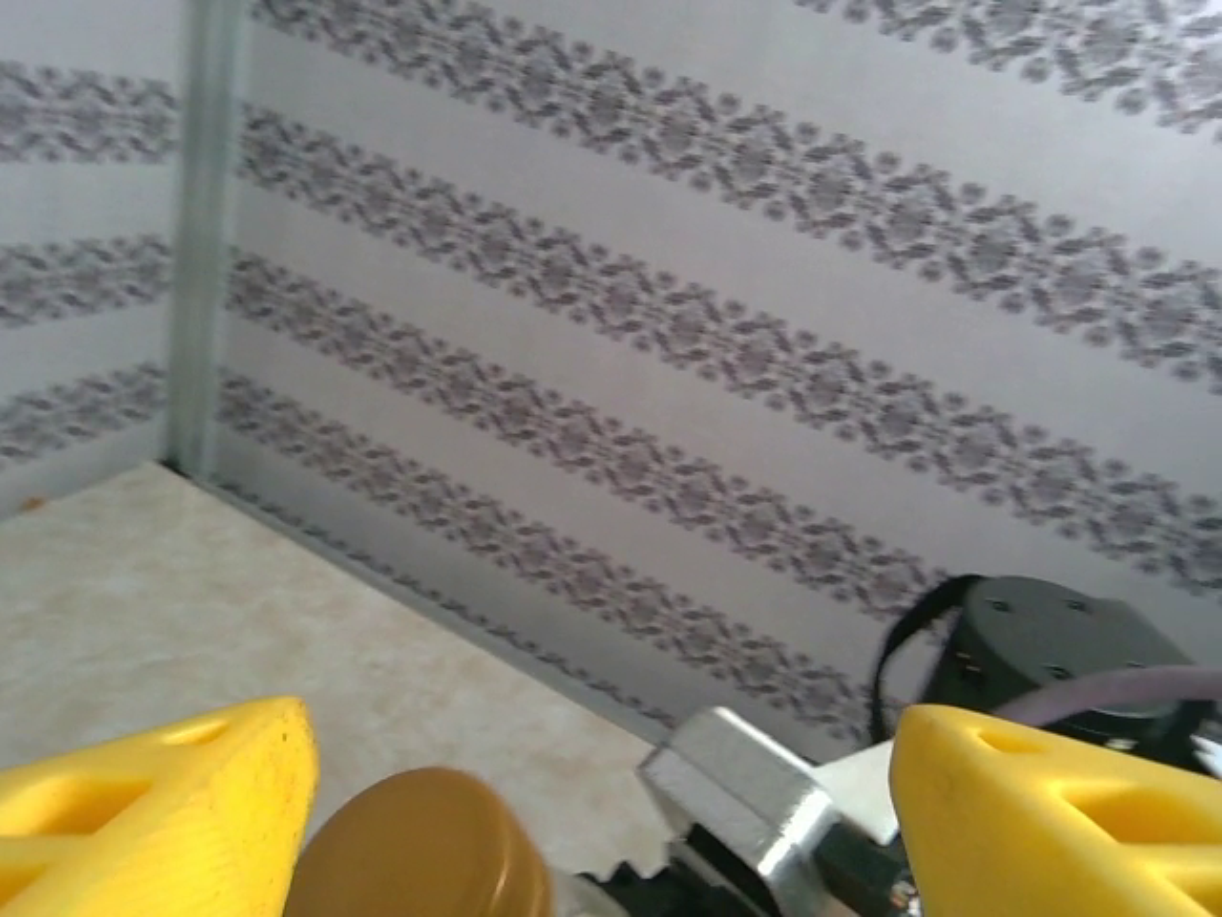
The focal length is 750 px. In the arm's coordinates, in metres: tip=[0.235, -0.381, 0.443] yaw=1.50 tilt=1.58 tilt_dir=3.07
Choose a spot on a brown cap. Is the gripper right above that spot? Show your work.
Brown cap: pixel (411, 849)
Where the gripper would land: (530, 897)
Error right in the picture ≈ -0.018 m
Error up in the picture ≈ 0.008 m
Picture right, in the arm's axes = (cos(yaw), sin(yaw)) = (cos(1.50), sin(1.50)) = (0.071, 0.997)
Picture up, in the arm's axes = (-sin(yaw), cos(yaw)) = (-0.997, 0.071)
Move = error right · picture right + error up · picture up = -0.018 · (0.071, 0.997) + 0.008 · (-0.997, 0.071) = (-0.009, -0.017) m
Goal = tip + move = (0.235, -0.381) + (-0.009, -0.017) = (0.226, -0.398) m
Length of the move = √((-0.009)² + (-0.017)²) = 0.019 m
Lined up (within 0.02 m)? 0.019 < 0.02, so yes
